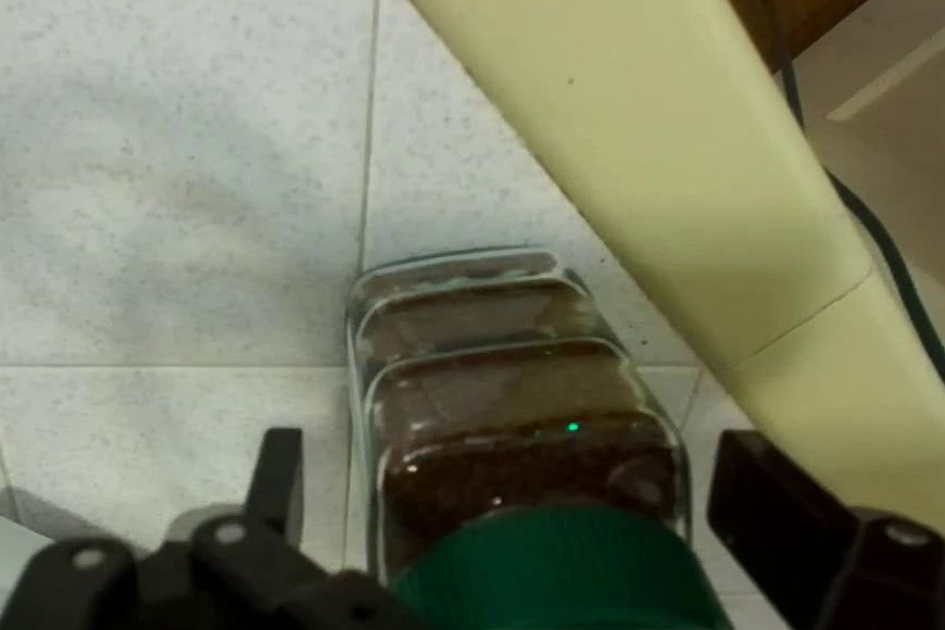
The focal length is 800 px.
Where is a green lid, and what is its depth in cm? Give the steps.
Position in the image: (578, 568)
Edge pixels: (400, 576), (703, 572)
Size in pixels = sqrt((703 - 400)^2 + (576 - 572)^2) = 303 px
Real size: about 5.4 cm
Distance = focal length * real size / size in pixels = 800 * 5.4 / 303 = 14.3 cm
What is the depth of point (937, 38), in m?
0.916
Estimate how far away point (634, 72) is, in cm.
18.6
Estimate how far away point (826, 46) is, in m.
1.034
